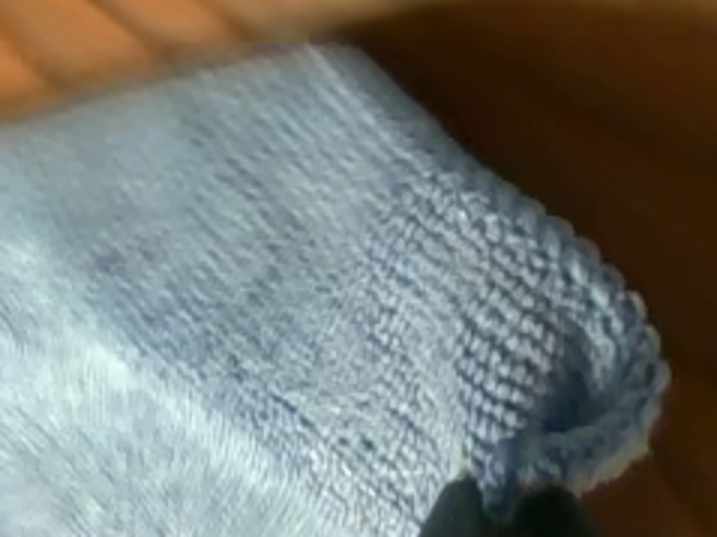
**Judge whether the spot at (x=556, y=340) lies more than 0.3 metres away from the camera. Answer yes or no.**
No

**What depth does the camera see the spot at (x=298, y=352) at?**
0.143 metres

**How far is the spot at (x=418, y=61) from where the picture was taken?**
0.130 metres

